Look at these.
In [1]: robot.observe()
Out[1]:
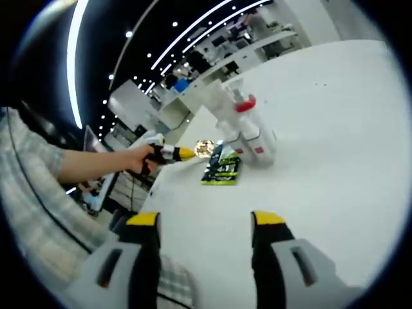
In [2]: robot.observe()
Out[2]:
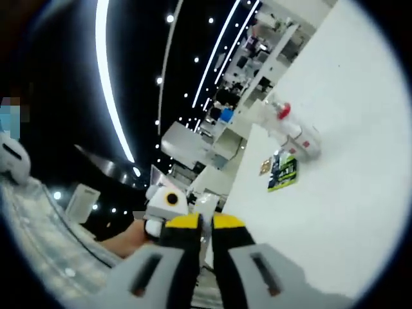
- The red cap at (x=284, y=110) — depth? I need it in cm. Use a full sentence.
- The red cap at (x=284, y=110) is at a depth of 23.9 cm.
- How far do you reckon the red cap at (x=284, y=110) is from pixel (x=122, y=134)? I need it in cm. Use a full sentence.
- The 3D distance between the red cap at (x=284, y=110) and pixel (x=122, y=134) comes to 282.7 cm.
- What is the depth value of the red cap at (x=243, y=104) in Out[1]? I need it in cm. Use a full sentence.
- Relative to the camera, the red cap at (x=243, y=104) in Out[1] sits at a depth of 21.3 cm.
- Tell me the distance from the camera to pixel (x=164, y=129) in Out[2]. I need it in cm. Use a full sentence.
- By my estimate, pixel (x=164, y=129) in Out[2] is 510.3 cm from the camera.
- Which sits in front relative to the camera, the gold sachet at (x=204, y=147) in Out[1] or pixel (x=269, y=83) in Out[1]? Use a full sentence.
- Between the gold sachet at (x=204, y=147) in Out[1] and pixel (x=269, y=83) in Out[1], the one more in the foreground is the gold sachet at (x=204, y=147) in Out[1].
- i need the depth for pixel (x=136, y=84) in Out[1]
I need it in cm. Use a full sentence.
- The depth of pixel (x=136, y=84) in Out[1] is 400.5 cm.
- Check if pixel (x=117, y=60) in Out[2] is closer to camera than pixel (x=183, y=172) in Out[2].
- Yes.
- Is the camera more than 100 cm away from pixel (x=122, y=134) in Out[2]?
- Yes.
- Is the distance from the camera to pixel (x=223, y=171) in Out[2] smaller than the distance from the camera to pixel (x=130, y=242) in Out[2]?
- No.
